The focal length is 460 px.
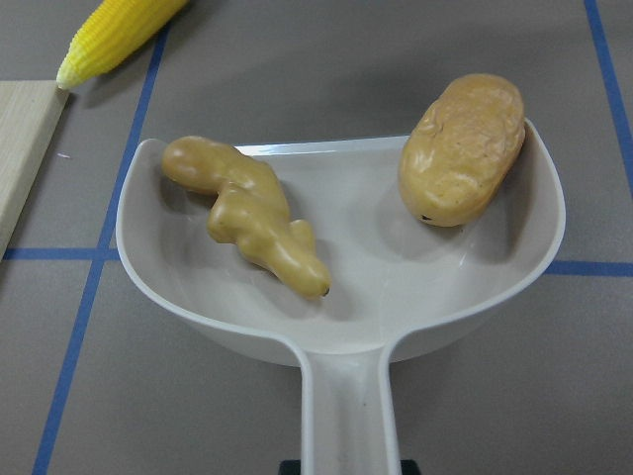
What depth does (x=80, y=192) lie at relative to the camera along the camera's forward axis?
0.38 m

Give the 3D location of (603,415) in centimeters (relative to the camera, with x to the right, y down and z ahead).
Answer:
(16.8, 10.2, 26.8)

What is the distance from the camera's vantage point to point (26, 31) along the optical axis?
48.1 cm

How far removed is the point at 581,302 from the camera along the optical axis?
29.6 cm

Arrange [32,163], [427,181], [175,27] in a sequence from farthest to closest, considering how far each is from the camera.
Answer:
[175,27] > [32,163] > [427,181]

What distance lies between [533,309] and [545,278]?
24 mm

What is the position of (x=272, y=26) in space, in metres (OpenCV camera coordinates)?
(-0.042, -0.203, 0.437)

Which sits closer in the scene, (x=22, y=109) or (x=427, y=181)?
(x=427, y=181)

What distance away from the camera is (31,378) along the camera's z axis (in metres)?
0.32

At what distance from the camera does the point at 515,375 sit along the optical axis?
0.928 ft

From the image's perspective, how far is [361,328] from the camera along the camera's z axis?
0.24 meters

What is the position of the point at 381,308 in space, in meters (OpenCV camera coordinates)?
(0.034, 0.036, 0.246)

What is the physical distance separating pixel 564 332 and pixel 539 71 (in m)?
0.22

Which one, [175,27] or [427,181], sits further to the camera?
[175,27]

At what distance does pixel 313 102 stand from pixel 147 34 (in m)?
0.18

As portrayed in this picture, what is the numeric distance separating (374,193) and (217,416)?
0.567ft

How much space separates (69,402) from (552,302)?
1.076 ft

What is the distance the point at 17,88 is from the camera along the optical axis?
0.42 meters

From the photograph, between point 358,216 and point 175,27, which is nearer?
point 358,216

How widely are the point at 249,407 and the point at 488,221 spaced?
18.5cm

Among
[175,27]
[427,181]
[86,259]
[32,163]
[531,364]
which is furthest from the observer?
[175,27]

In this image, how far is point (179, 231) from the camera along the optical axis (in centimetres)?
26.0

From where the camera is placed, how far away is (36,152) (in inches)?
15.57
